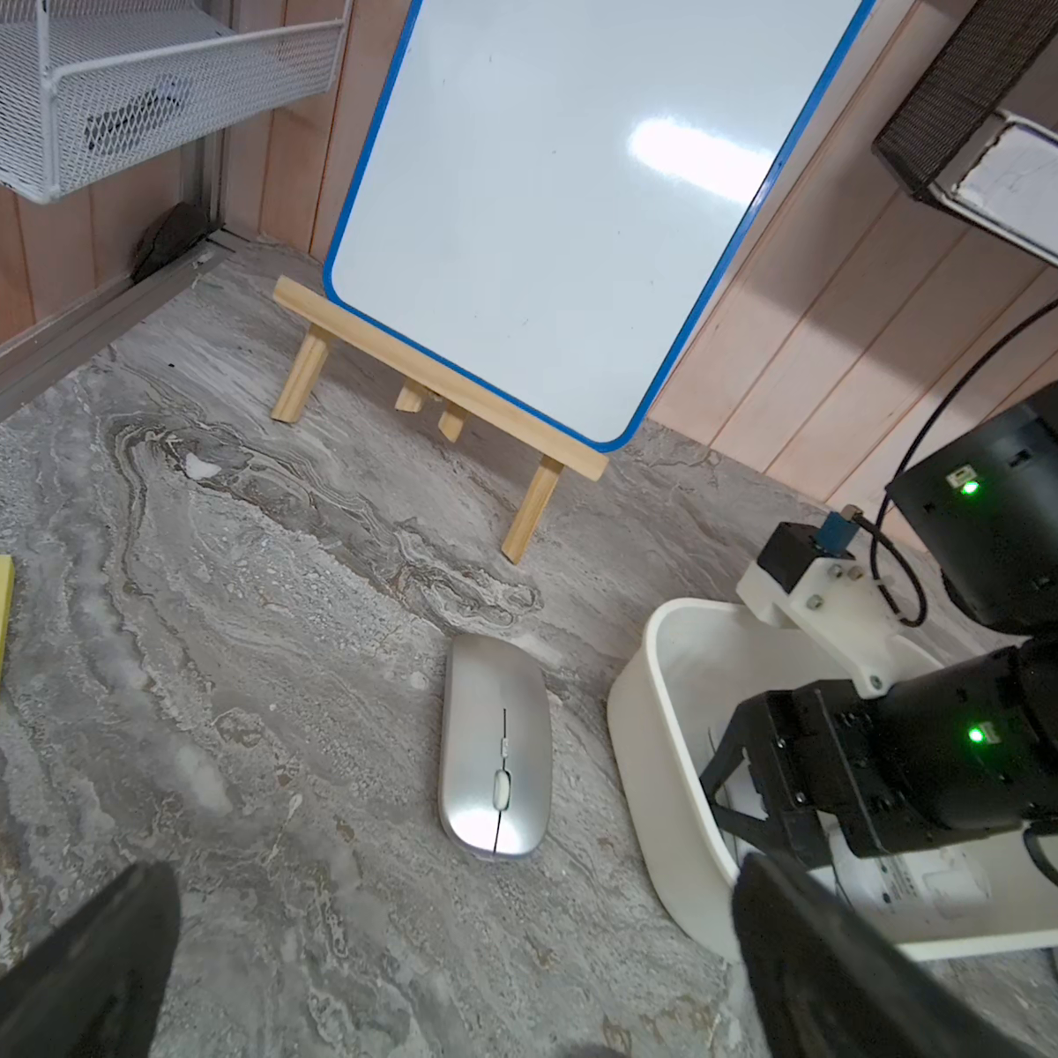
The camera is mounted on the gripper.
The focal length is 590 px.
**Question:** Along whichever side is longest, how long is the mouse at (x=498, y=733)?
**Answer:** Around 4.1 inches long.

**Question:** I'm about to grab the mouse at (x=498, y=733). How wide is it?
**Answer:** Just about 2.1 inches.

